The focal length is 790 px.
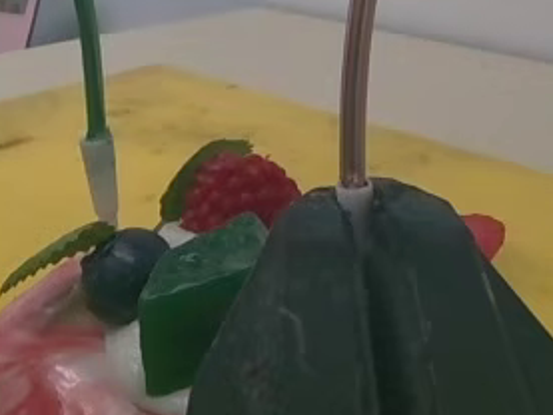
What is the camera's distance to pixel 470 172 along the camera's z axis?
1.324 ft

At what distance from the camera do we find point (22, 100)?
50.9 centimetres

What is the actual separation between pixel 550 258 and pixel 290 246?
0.26m

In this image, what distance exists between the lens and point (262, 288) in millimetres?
75

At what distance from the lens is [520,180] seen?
39.2cm

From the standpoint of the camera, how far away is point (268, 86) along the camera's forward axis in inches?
22.48

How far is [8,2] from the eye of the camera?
1063 millimetres

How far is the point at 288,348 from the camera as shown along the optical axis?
6.7 cm

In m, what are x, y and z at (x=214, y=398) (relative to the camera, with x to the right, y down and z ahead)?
(-0.005, 0.015, 0.066)

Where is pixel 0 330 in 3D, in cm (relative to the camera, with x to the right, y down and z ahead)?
(-4.6, 2.0, 13.4)

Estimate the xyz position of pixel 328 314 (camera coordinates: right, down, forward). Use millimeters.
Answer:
(5, 9, 70)

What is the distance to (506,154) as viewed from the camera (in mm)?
435

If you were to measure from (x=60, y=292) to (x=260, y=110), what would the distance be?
0.38m

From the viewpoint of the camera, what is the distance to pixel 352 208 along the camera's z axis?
0.09m
